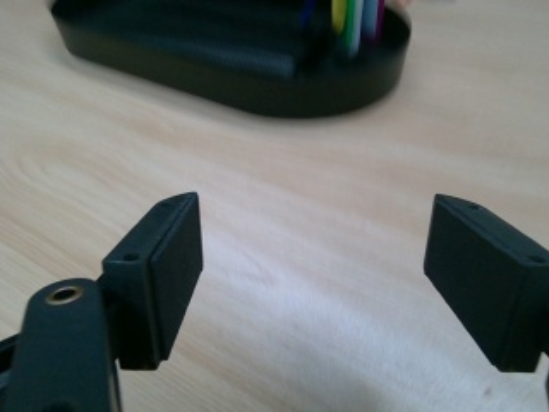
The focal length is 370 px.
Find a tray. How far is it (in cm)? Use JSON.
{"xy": [265, 84], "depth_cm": 21.5}
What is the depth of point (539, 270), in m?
0.07
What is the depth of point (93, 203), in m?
0.19
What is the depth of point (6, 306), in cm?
14.9
